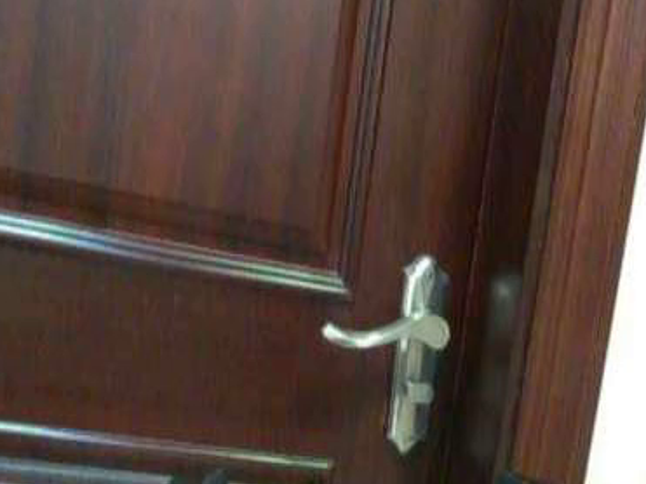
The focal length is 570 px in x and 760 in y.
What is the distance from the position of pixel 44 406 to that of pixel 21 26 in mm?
264

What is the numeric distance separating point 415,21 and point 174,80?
0.238 metres

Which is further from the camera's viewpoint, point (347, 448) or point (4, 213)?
point (347, 448)

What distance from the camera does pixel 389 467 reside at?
608mm

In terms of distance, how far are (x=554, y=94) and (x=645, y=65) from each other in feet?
0.236

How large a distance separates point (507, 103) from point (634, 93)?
11.8cm

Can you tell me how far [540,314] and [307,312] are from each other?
22.5 centimetres

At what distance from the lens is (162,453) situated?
56.8 cm

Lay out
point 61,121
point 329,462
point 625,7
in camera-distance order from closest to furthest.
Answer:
1. point 625,7
2. point 61,121
3. point 329,462

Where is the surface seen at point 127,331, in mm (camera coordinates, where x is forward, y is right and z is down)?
(554, -188, 66)

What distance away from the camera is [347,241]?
583mm

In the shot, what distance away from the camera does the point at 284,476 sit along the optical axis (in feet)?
1.940

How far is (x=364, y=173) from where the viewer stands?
1.901 ft

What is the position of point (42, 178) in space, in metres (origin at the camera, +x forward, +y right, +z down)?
(0.534, -0.257, -0.043)

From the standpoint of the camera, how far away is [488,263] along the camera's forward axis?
1.854 feet

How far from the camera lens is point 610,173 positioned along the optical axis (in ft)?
1.574

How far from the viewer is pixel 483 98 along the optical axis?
58.6 centimetres

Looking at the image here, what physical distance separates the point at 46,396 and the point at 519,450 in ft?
1.467

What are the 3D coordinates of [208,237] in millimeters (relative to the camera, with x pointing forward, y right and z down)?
(562, -110, -3)

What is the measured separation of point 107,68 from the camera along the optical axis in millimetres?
537

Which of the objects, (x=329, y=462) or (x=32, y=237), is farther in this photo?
(x=329, y=462)

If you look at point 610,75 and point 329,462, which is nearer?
point 610,75

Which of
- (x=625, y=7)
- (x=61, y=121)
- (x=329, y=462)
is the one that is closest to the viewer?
(x=625, y=7)
